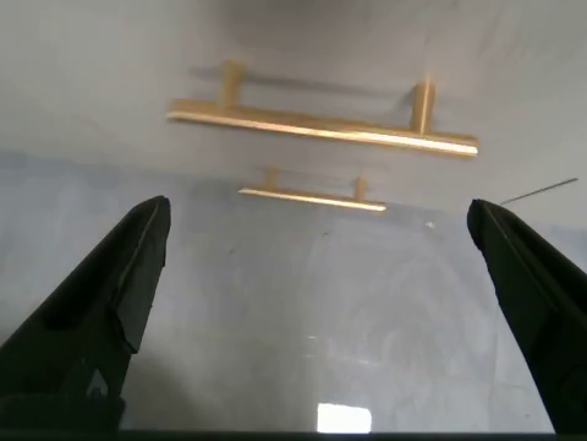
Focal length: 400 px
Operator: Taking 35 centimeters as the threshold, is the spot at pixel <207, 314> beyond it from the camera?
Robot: Yes.
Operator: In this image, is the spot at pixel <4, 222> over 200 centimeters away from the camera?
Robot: No.
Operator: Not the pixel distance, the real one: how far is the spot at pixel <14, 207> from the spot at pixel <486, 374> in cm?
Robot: 76.8 centimeters.
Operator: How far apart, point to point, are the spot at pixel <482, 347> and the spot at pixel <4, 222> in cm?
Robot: 76.2 centimeters.
